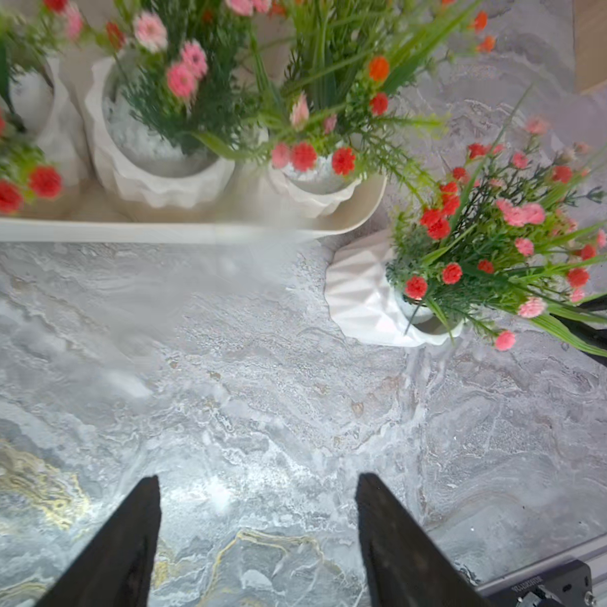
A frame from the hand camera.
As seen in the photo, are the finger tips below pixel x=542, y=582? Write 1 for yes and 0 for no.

0

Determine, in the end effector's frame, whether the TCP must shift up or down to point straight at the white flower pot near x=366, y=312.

down

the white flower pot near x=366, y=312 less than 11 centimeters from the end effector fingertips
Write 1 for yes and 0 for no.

0

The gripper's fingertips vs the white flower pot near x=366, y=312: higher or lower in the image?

lower

